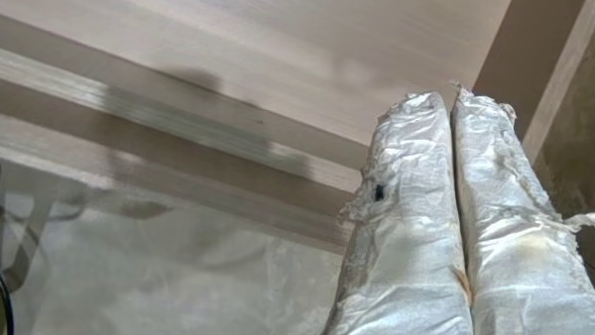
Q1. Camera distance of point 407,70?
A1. 50.4 centimetres.

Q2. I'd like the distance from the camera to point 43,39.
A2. It's about 45.3 centimetres away.

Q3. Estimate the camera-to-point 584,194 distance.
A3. The depth is 52.3 centimetres.

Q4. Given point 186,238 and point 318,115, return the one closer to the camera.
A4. Point 318,115 is nearer.

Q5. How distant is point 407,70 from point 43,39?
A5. My estimate is 26.1 centimetres.

